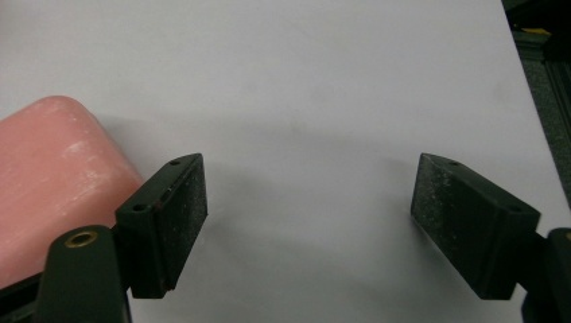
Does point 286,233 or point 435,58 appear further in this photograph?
point 435,58

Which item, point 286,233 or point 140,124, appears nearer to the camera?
point 286,233

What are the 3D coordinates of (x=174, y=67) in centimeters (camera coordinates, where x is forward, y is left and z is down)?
(14.3, 5.4, -4.6)

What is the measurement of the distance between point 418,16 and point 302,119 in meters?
0.09

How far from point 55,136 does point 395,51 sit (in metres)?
0.14

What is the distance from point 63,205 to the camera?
0.08 metres

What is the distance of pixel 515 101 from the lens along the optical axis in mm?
130

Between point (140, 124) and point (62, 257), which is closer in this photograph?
point (62, 257)

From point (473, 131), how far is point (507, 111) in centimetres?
2.1

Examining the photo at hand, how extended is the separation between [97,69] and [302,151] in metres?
0.11

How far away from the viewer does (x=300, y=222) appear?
10.7 centimetres

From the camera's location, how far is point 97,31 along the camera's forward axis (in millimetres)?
157

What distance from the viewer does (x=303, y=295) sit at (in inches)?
3.79

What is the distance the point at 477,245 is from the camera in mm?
68

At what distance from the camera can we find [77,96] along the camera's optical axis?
13.7cm

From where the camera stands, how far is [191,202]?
0.270ft

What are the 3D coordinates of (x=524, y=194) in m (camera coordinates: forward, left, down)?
(0.110, -0.091, 0.013)

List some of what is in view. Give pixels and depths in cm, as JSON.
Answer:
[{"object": "pink block", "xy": [54, 182], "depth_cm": 8.5}]
